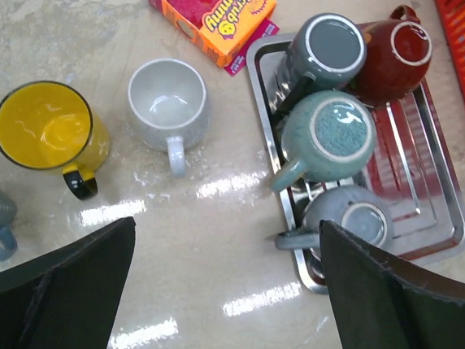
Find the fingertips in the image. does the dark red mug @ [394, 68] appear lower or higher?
higher
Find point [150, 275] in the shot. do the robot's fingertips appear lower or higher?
higher
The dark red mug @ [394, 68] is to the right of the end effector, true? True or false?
true
